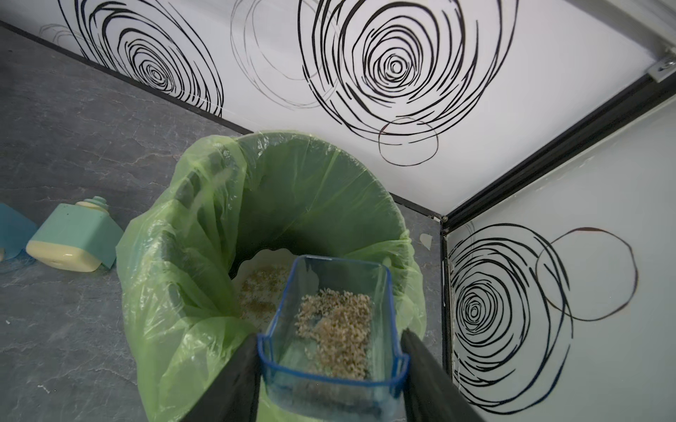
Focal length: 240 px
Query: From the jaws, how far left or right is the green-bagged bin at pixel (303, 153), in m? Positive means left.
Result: 0.031
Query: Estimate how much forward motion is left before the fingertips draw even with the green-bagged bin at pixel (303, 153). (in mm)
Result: 183
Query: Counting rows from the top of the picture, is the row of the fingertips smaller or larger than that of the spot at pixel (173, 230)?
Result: larger
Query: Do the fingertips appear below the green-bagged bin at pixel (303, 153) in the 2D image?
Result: yes
